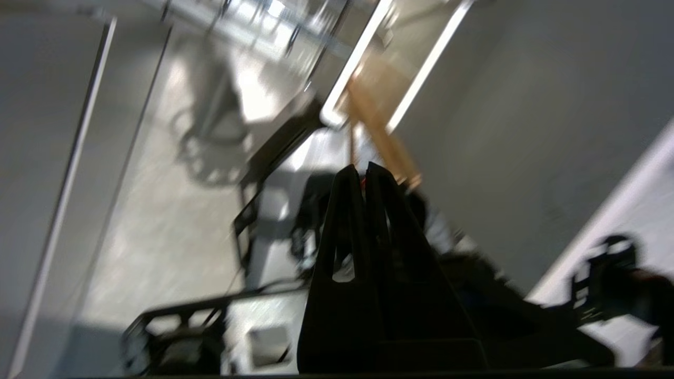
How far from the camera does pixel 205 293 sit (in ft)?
3.53

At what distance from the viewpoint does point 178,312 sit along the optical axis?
444mm
